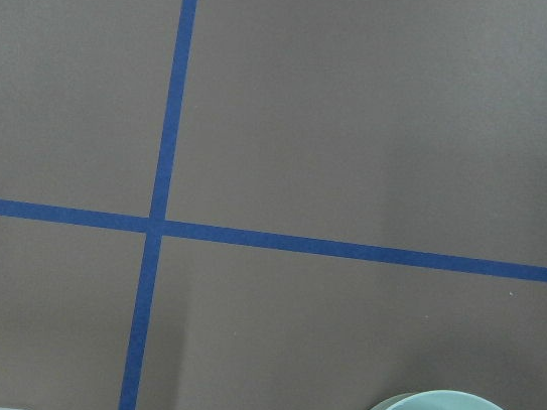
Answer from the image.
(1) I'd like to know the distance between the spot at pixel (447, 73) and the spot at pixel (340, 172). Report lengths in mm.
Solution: 109
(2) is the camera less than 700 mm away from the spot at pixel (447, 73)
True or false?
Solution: True
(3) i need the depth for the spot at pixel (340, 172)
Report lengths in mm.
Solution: 316
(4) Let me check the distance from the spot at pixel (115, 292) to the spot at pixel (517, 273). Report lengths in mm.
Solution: 264
